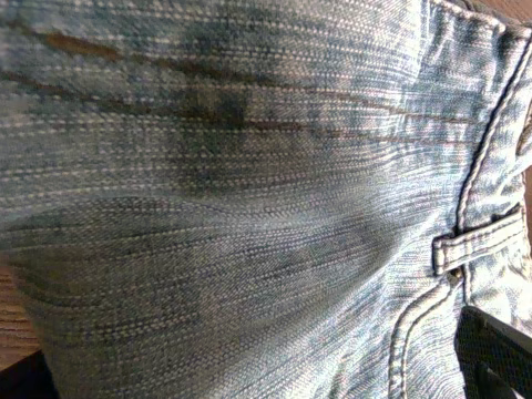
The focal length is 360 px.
- how far ahead along the gripper direction is the teal garment near (246, 234)
Answer in mm.
- 6mm
- Does the robot need to move its hand up or down, as its camera sees things, to point at the teal garment near (246, 234)?
- Up
- Should the end effector go left or right so it's aligned with the teal garment near (246, 234)?
- Left
